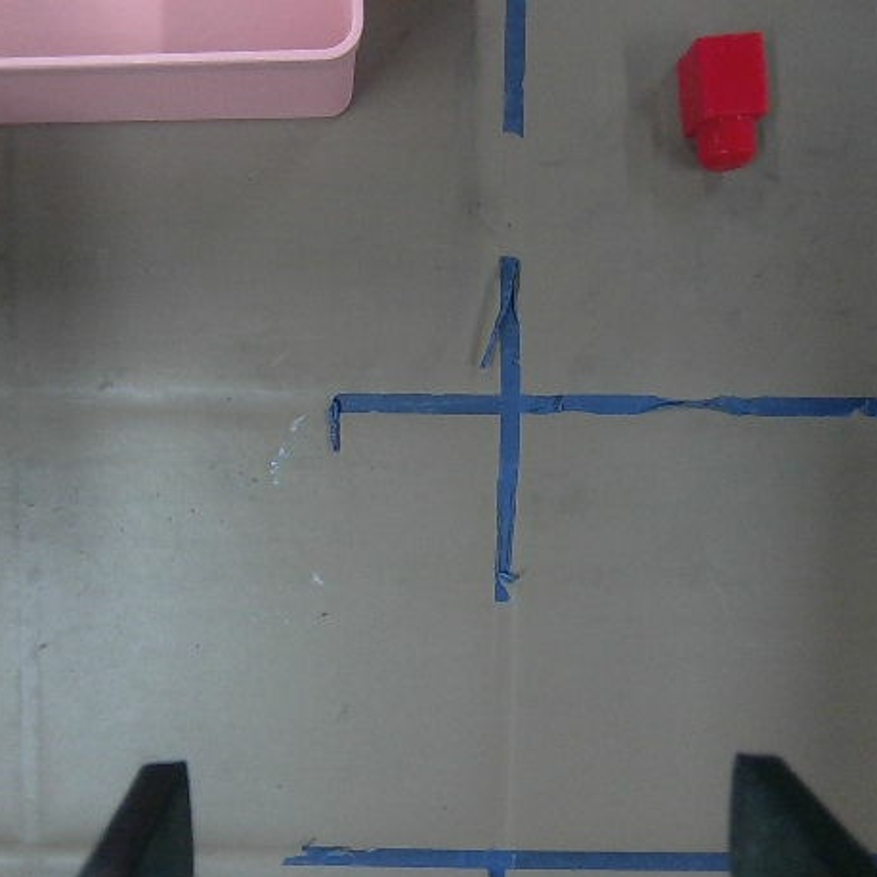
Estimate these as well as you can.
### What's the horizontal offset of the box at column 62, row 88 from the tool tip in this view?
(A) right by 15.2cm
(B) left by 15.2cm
B

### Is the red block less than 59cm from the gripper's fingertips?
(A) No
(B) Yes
B

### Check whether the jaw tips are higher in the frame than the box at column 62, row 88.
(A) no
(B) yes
A

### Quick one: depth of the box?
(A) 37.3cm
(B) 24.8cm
A

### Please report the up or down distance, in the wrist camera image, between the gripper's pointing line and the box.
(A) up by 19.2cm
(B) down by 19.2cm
A

